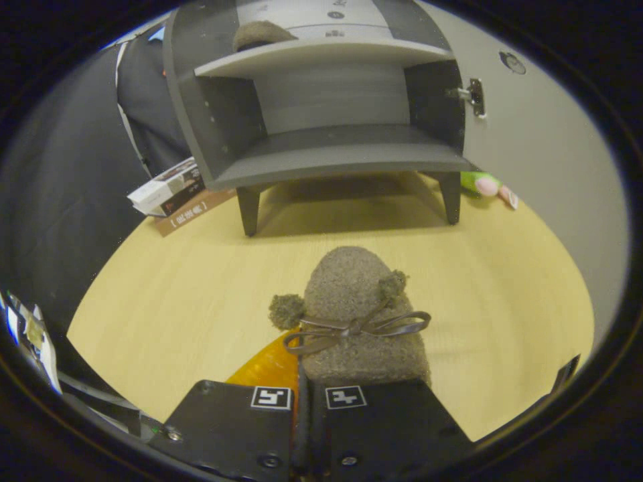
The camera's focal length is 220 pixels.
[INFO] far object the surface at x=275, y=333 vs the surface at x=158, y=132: surface at x=158, y=132
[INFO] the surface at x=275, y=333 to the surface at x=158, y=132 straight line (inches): 38
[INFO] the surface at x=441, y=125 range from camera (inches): 11
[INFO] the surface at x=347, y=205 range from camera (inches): 17
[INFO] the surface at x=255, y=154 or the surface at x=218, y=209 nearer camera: surface at x=255, y=154
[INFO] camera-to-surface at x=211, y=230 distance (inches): 17
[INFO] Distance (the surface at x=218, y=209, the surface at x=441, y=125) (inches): 21
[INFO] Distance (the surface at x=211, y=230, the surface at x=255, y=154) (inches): 8
